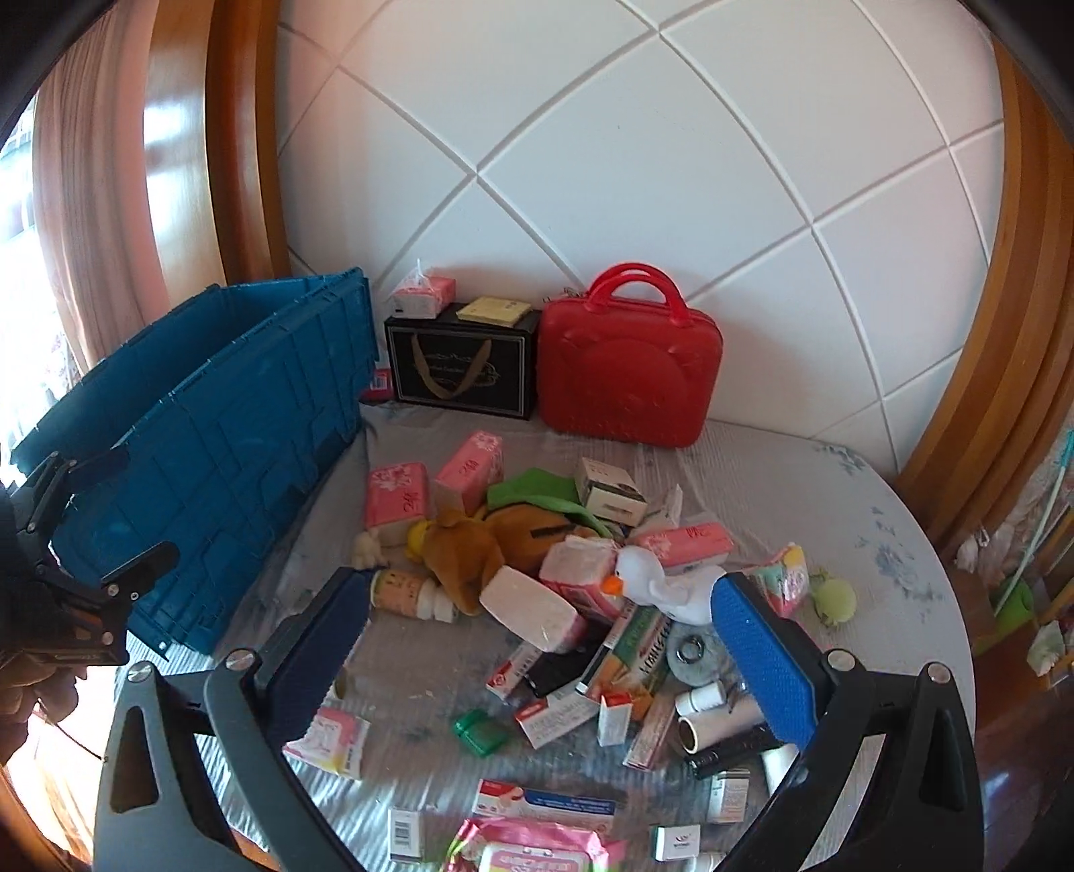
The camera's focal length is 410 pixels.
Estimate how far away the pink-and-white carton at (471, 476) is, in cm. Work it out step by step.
Real size ~ 6.6 cm
Edge pixels: (450, 459), (487, 489)
Size in the image = sqrt((487 - 450)**2 + (489 - 459)**2) = 48 px
Distance = focal length * real size / size in the image = 410 * 6.6 / 48 = 56.4 cm
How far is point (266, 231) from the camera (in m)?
0.623
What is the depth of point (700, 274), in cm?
64.6
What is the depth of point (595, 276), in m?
0.696
